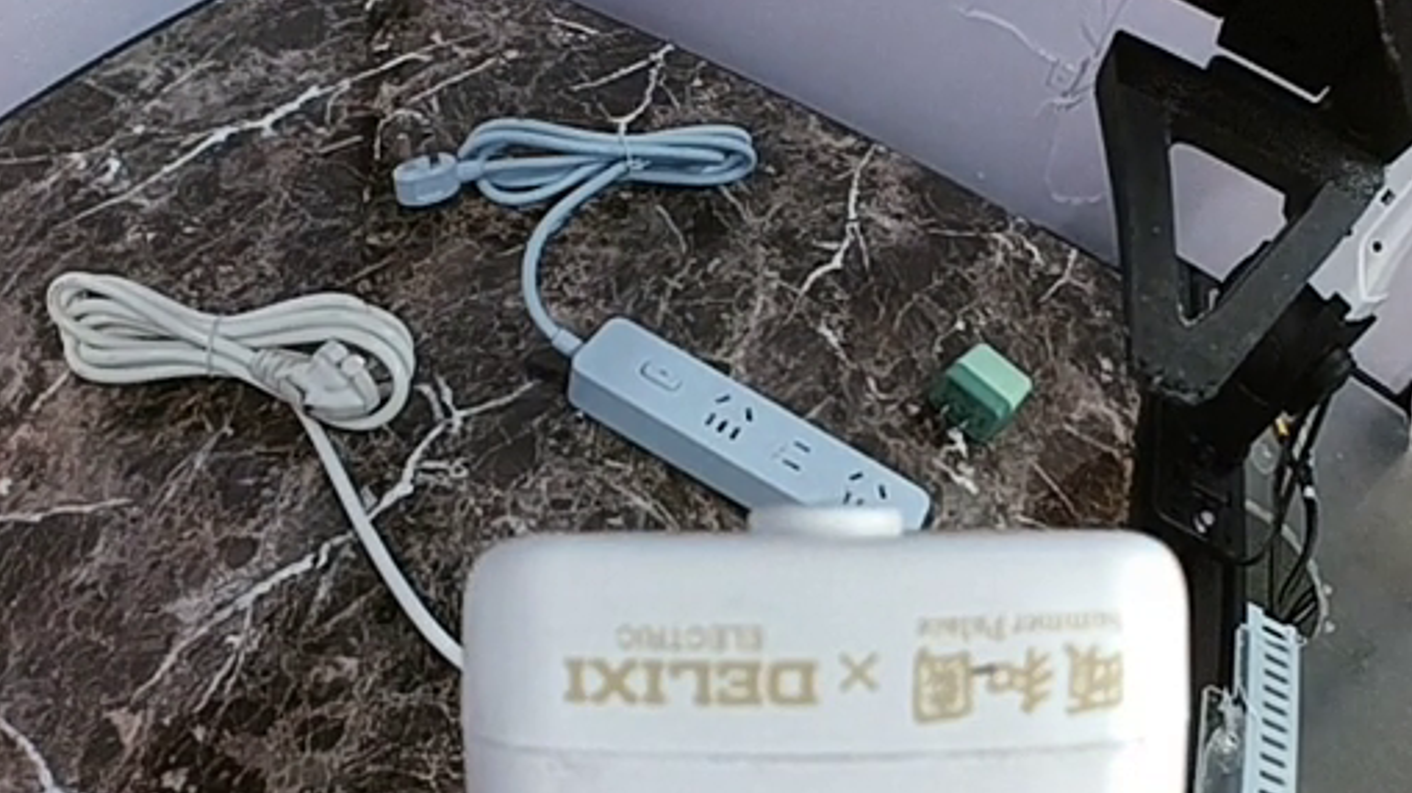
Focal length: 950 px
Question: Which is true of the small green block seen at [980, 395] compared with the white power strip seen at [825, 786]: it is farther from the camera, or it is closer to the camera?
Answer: farther

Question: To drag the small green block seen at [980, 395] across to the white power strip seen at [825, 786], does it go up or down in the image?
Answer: down

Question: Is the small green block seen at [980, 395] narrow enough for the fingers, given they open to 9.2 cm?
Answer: Yes

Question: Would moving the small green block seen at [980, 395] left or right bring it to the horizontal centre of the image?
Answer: left

